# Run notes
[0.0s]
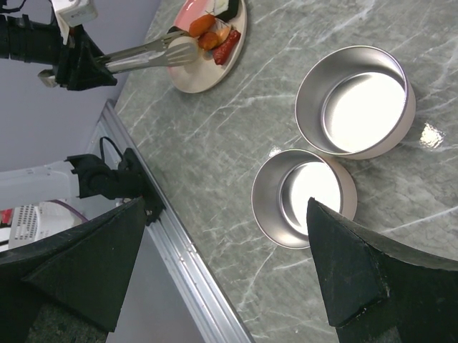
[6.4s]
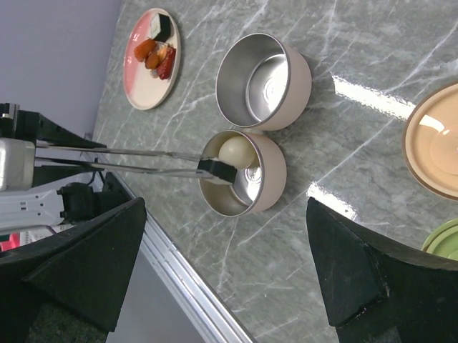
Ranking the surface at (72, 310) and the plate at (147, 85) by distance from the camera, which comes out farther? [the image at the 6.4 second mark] plate at (147, 85)
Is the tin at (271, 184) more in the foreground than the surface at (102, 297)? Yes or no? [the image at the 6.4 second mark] no
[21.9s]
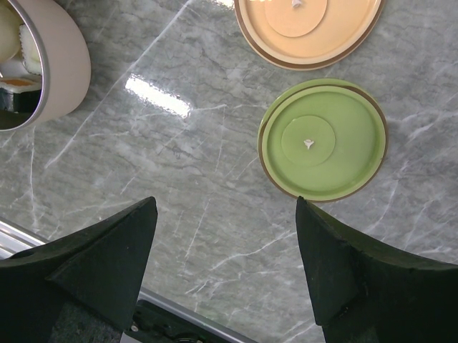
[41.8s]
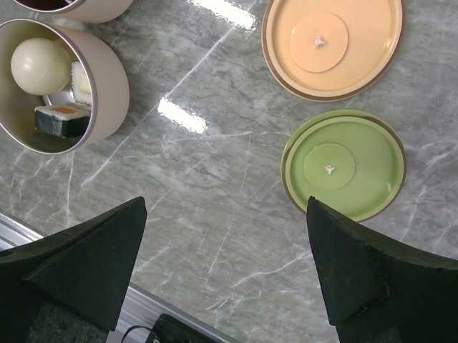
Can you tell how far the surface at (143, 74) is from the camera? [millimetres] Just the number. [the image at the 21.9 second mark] 263
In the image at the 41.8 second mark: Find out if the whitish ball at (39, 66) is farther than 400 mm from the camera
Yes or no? no
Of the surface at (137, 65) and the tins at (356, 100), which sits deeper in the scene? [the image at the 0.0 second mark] surface at (137, 65)
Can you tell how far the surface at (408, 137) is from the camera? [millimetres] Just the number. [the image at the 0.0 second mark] 307
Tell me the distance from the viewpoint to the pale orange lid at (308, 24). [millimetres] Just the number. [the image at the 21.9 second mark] 216
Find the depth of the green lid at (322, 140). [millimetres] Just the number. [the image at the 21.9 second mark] 248
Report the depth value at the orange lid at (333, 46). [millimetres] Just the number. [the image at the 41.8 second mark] 233
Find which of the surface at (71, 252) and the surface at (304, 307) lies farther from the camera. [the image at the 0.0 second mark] surface at (304, 307)
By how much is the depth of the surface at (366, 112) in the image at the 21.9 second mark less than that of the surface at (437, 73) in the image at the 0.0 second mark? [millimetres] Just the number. 58
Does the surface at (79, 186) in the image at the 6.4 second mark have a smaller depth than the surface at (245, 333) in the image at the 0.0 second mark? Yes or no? no
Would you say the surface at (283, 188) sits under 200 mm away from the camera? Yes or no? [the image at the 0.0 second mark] no
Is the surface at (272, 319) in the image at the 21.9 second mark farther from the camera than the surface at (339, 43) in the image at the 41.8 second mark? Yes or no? yes
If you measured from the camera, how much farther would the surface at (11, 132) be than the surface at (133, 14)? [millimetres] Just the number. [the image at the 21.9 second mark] 66
